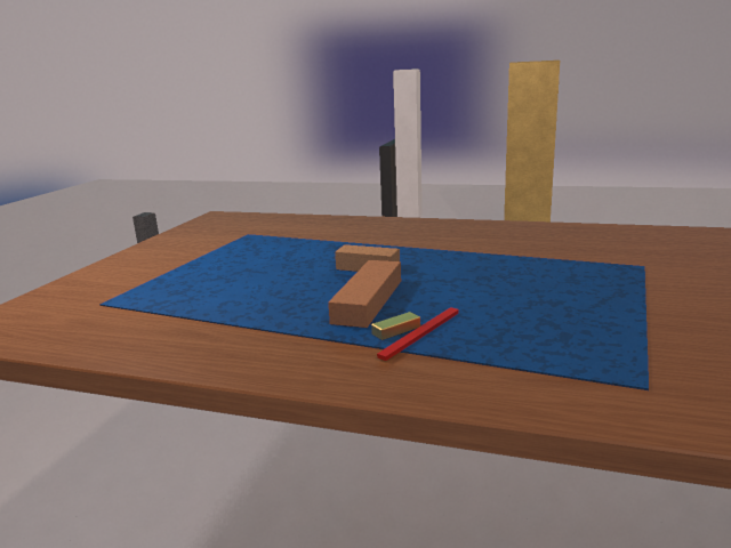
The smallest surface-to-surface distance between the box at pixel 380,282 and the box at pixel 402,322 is 1.7 centimeters.
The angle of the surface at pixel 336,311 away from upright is 0°.
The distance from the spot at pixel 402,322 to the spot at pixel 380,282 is 8.6 centimeters.
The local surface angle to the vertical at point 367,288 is 90°.
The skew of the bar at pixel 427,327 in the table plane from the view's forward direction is 40°.
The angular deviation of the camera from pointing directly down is 70°.
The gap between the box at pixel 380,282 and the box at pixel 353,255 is 2.3 centimeters.
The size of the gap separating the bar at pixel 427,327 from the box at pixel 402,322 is 0.4 centimeters.
